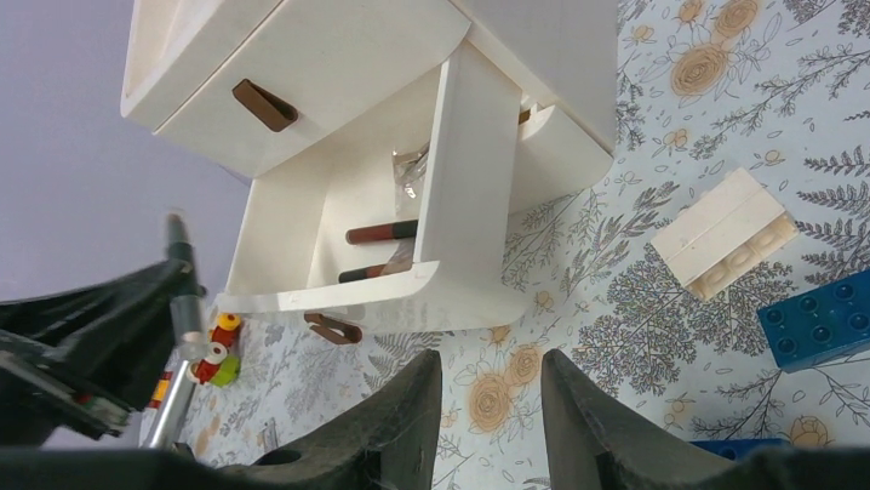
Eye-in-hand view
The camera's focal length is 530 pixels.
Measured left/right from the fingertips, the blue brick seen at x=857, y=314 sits 16.7 cm right.
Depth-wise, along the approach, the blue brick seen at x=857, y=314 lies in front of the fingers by 6.4 cm.
